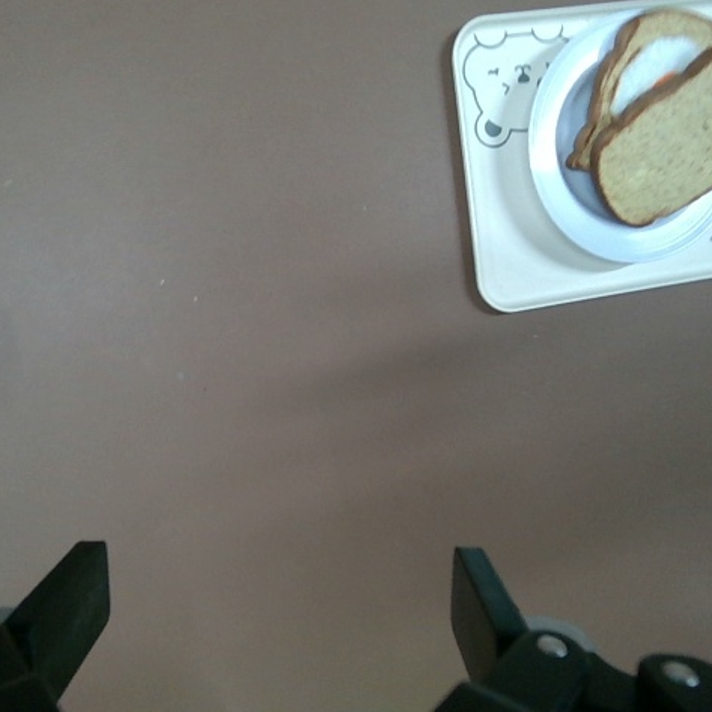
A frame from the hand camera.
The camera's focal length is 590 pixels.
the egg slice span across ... 3.2 cm
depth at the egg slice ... 50.5 cm
